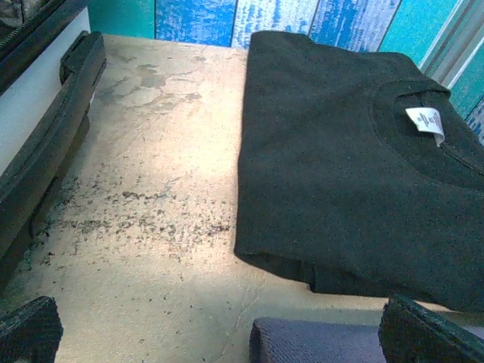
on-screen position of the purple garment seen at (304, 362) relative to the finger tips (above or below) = Below
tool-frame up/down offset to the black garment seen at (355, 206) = 1.4 inches down
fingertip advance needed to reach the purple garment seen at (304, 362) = 0.8 inches
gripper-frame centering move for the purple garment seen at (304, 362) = 1.4 inches to the right and 2.0 inches down
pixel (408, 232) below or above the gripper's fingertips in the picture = Above
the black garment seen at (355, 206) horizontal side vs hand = Right
